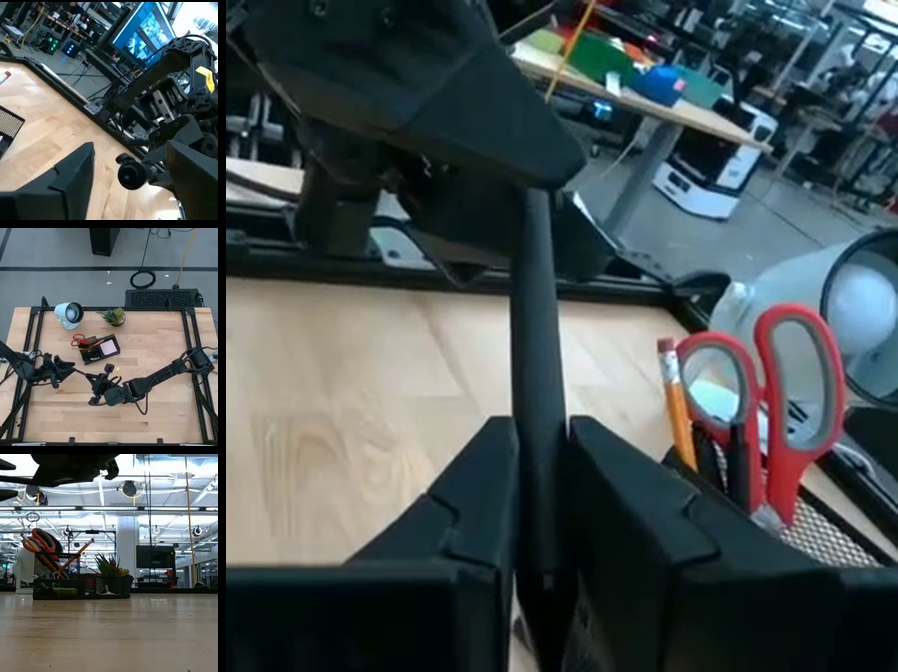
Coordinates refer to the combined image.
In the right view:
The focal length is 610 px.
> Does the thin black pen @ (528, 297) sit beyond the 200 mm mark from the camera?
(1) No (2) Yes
1
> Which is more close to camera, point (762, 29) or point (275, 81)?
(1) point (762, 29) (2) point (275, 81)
2
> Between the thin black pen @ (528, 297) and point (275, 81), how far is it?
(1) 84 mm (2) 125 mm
1
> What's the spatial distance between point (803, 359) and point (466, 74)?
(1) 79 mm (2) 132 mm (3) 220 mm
3
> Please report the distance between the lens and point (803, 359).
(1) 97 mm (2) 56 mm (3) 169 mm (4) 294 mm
4
